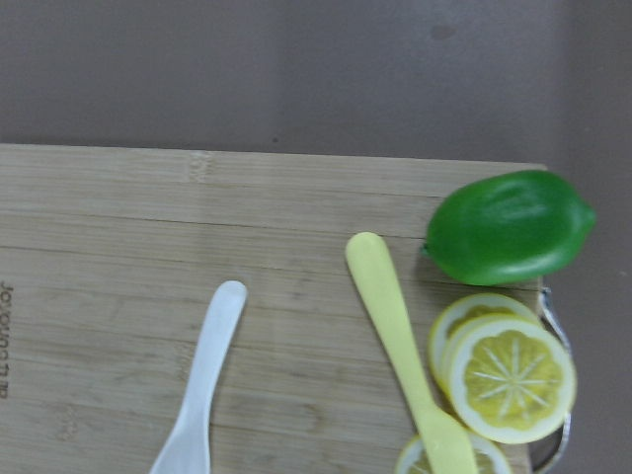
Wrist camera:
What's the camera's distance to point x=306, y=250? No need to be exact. 25 cm.
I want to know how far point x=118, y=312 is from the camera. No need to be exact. 27 cm.
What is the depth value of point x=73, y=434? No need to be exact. 27 cm.
